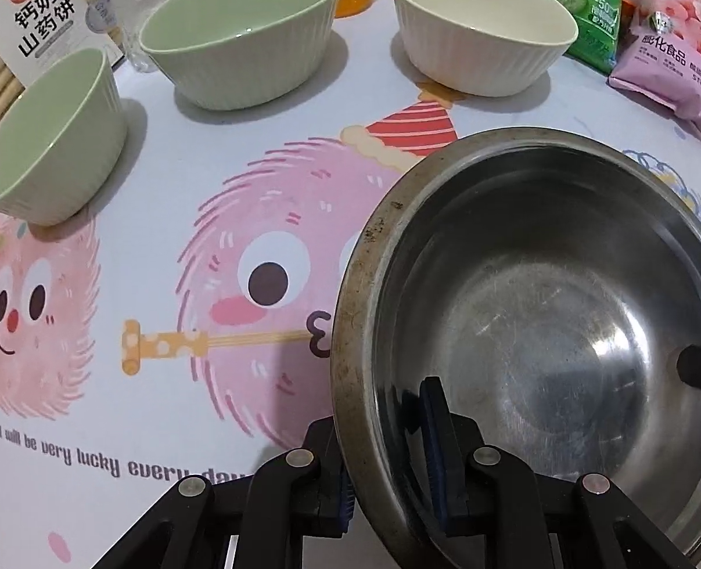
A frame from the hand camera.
- Tell me how far into the scene point (403, 56) sits, measured from the camera. In inches, please. Round it.
= 8
- Now find how far point (403, 56) is from point (282, 62). In inches, please. Round it.
= 4
- Find the distance between point (417, 139) and the camera. In inches, please. Round it.
= 7
- Does point (246, 89) appear deeper in the image than point (472, 208)? Return a boolean.
= true
- How much is the distance from point (683, 274) to point (472, 208) in inches? Round it.
= 4
- Out of point (299, 53) and point (683, 274), which one is the farther away?
= point (299, 53)
- Find the real distance, not the image one, between point (246, 89) and point (417, 139). In inches, please. Round it.
= 4
- Say whether point (282, 62) is located less than 3 inches from the camera that shot this. Return a boolean.
= false
